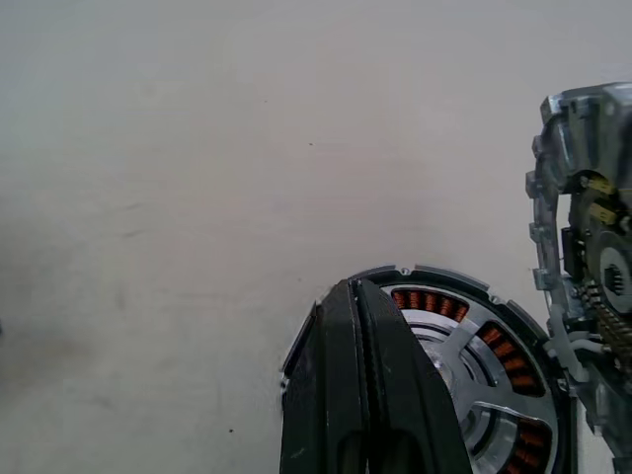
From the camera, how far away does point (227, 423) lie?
0.126 m

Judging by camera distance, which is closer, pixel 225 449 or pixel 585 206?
pixel 585 206

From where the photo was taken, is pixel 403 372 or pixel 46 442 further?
pixel 46 442

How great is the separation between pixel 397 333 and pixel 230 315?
0.095 meters

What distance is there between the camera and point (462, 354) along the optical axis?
10.8 centimetres

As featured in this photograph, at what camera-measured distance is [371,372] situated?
0.069 m

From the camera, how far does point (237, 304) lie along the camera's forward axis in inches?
6.25

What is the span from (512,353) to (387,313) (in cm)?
5.6

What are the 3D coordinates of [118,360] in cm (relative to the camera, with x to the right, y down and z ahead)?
(-7.2, 4.8, 14.4)

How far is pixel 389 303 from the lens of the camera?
0.085 m

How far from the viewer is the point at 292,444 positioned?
5.9cm

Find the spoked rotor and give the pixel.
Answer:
[446,358]

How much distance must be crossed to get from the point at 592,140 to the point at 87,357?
172 millimetres

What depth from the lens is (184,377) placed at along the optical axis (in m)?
0.139

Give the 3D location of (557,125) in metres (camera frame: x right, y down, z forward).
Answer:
(0.055, -0.024, 0.085)

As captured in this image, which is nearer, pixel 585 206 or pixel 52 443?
pixel 585 206

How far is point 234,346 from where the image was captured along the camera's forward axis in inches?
5.74

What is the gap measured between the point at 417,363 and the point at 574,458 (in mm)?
70
